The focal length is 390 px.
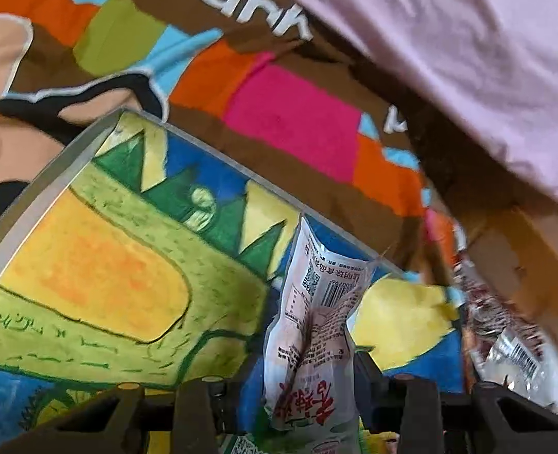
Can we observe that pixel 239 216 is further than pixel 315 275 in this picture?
Yes

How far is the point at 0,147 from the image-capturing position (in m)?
0.20

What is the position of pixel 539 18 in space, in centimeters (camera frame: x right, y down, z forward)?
(35.1, -30.7, 38.2)

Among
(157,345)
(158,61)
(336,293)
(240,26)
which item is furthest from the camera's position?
(240,26)

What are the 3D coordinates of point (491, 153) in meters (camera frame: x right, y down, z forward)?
(0.307, -0.115, 0.490)

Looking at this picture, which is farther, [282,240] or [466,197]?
[466,197]

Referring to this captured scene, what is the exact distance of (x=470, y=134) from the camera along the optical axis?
48.6cm

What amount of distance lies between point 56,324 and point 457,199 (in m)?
0.67

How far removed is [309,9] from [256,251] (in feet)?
1.04

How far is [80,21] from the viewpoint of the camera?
0.836 feet

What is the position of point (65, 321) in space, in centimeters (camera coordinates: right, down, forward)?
(-12.3, 5.0, 18.9)

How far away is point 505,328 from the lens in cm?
38.8

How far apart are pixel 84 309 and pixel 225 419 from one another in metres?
0.15

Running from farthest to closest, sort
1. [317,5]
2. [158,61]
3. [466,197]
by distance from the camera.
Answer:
1. [466,197]
2. [317,5]
3. [158,61]

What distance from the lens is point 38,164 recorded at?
0.727 feet

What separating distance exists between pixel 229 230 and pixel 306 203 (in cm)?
8.5

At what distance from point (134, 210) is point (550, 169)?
555mm

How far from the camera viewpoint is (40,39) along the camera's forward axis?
22.5cm

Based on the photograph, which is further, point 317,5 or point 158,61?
point 317,5

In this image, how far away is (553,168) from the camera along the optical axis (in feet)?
1.52

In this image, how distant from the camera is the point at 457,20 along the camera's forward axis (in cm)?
40.6

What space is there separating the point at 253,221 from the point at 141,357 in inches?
5.68

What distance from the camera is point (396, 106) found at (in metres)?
0.53
